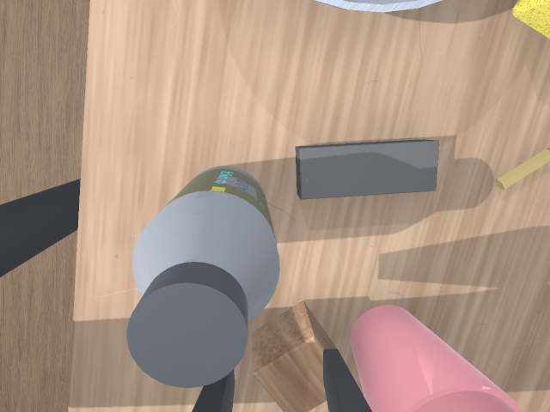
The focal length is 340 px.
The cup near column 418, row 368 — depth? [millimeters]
172mm.
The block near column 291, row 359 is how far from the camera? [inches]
7.8in.
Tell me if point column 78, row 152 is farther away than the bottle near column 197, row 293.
Yes.
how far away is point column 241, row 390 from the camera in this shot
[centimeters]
25.2cm.
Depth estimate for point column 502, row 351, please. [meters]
0.261m.
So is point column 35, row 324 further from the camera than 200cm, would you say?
No.
